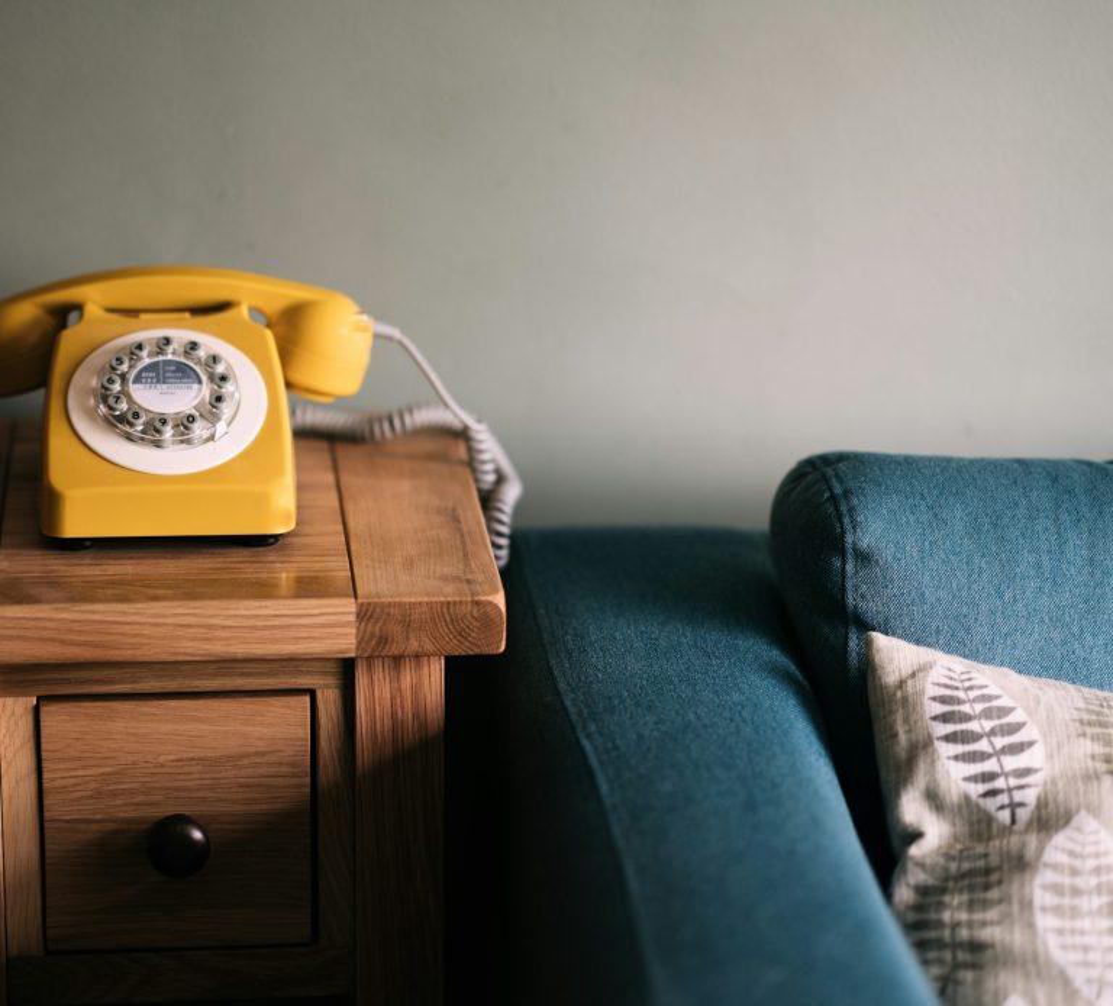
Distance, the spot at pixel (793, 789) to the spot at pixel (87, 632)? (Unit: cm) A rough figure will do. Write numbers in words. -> forty-two centimetres
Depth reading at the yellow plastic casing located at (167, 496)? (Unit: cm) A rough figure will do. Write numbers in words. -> one hundred thirty-six centimetres
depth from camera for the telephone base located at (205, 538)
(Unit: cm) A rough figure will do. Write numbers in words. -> one hundred thirty-eight centimetres
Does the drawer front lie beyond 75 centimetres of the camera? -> yes
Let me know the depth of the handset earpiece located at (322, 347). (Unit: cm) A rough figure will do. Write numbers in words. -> one hundred forty-four centimetres
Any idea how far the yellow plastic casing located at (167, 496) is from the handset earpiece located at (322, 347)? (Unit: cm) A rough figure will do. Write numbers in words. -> sixteen centimetres
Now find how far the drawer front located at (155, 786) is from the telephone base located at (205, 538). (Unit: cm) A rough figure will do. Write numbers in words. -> sixteen centimetres
